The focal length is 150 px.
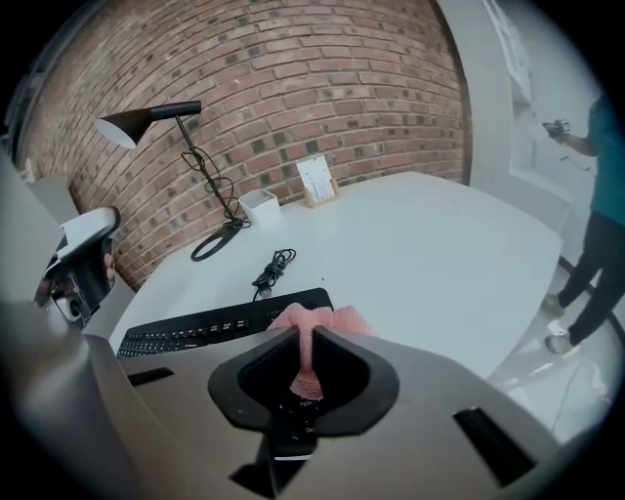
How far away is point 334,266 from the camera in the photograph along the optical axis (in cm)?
21.1

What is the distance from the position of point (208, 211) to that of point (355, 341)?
0.644m

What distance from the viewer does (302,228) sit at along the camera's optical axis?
339 mm

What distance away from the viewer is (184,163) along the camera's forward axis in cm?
38.9

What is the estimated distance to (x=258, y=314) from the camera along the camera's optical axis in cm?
14.9

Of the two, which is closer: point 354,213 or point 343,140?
point 354,213

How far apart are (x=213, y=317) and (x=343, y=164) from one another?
0.615 meters

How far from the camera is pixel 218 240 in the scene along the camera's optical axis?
0.455m

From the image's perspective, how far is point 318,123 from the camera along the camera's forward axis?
42.0 centimetres

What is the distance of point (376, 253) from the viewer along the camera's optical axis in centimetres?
20.7

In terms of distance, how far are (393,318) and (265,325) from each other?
0.128 metres

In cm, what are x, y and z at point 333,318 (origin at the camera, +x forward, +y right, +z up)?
(10.5, 1.9, -4.9)

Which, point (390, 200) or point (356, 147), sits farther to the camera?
point (356, 147)

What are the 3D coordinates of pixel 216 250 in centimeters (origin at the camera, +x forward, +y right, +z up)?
(37.9, -26.3, 1.0)

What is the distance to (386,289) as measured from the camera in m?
0.155

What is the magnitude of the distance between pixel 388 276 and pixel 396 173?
0.643 metres

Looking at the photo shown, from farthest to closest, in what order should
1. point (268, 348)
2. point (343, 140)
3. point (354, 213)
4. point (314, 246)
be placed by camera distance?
point (343, 140) → point (354, 213) → point (314, 246) → point (268, 348)

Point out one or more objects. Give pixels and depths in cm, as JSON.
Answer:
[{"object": "pink cloth", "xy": [332, 319], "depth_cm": 10.5}]
